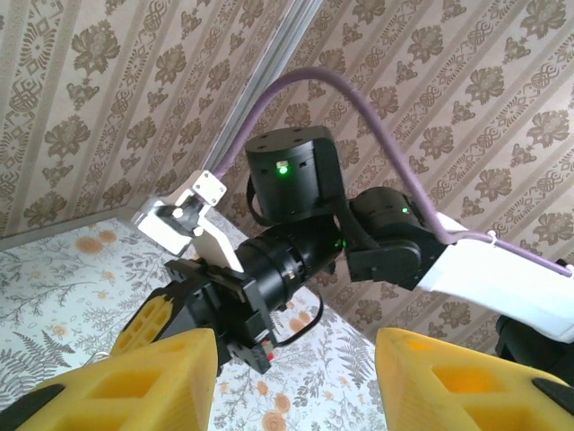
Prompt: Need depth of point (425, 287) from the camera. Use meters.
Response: 0.296 meters

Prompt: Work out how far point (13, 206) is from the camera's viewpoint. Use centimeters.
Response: 49.7 centimeters

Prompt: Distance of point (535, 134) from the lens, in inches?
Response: 25.9 inches

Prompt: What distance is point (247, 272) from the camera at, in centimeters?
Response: 25.3 centimeters

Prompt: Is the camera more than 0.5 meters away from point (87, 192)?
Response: yep

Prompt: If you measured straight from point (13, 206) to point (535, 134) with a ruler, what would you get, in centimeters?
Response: 89.2 centimeters

